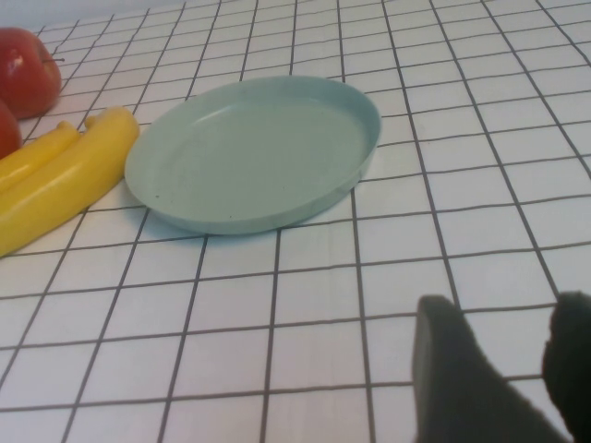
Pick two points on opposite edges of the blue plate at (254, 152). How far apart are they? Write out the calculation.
Real size ≈ 18.8 cm
Opposite edges: (127, 183), (381, 130)
Size in the image = √((381 - 127)² + (183 - 130)²) = 259 px
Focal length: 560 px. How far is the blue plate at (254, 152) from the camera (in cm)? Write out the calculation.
Distance from the camera = focal length × real size / size in the image = 560 × 18.8 / 259 = 40.6 cm
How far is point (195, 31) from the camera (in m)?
0.67
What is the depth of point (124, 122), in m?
0.45
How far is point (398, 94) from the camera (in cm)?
48.0
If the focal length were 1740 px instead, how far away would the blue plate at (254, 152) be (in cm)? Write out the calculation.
Distance from the camera = focal length × real size / size in the image = 1740 × 18.8 / 259 = 126.3 cm
